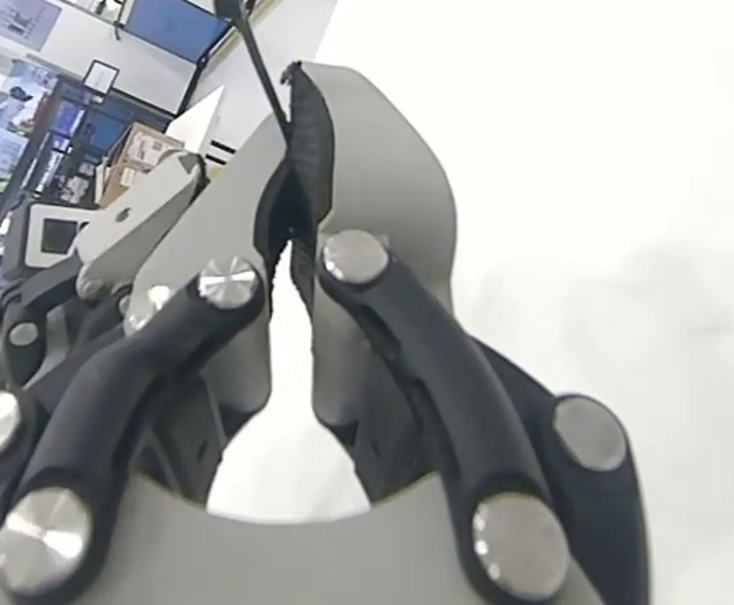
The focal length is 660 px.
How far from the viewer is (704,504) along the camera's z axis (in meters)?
0.196

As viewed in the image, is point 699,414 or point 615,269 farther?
point 615,269

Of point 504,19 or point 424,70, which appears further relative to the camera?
point 424,70

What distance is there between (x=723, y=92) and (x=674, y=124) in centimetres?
1.9

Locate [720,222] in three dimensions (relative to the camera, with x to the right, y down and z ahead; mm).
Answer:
(111, -29, 207)

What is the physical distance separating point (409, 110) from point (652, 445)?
25.7 cm

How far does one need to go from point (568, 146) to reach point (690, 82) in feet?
0.184

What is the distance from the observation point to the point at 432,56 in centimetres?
39.5

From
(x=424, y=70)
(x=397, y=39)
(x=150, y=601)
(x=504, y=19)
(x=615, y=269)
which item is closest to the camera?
(x=150, y=601)

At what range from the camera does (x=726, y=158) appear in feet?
0.684

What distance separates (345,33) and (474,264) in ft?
1.169

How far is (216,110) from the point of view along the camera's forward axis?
1365 mm

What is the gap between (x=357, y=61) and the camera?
1.672 feet

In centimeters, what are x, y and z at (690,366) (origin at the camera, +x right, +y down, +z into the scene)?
(9.5, 1.4, 20.6)

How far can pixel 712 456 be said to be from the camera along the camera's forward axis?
19.6 cm

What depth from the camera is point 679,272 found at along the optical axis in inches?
8.46

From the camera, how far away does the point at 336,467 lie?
0.356 m

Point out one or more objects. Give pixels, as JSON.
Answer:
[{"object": "zip tie", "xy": [255, 41]}]
